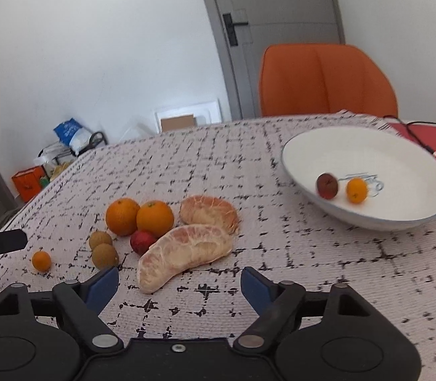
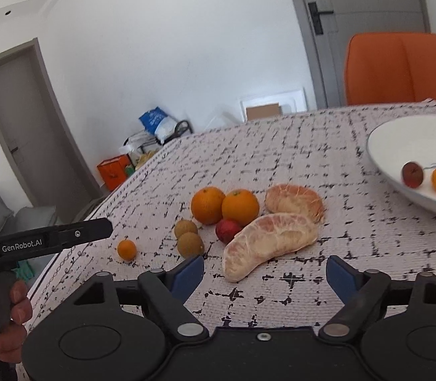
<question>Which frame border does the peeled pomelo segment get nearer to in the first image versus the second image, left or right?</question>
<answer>left</answer>
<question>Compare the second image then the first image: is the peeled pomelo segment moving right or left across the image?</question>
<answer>left</answer>
